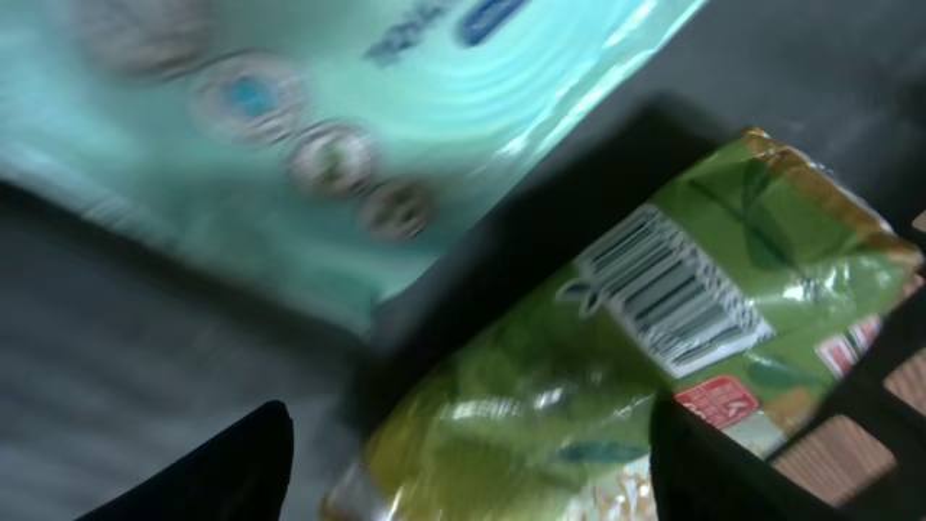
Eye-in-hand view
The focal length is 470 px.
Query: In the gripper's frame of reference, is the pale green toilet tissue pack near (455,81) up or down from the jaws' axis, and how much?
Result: 2.5 inches up
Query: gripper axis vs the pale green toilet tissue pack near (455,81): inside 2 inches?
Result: No
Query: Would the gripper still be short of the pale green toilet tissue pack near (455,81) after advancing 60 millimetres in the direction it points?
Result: No
